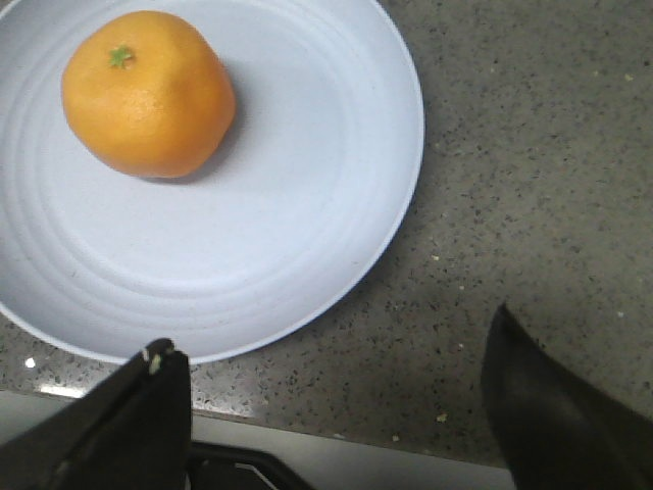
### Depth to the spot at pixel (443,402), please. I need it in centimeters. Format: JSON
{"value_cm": 22.8}

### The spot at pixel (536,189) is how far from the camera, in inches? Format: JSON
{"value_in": 10.2}

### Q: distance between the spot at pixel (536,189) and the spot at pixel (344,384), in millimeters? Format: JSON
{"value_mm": 138}

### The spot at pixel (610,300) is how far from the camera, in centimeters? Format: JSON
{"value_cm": 24.1}

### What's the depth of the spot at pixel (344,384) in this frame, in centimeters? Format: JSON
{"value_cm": 23.1}

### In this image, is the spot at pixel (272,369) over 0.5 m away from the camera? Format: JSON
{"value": false}

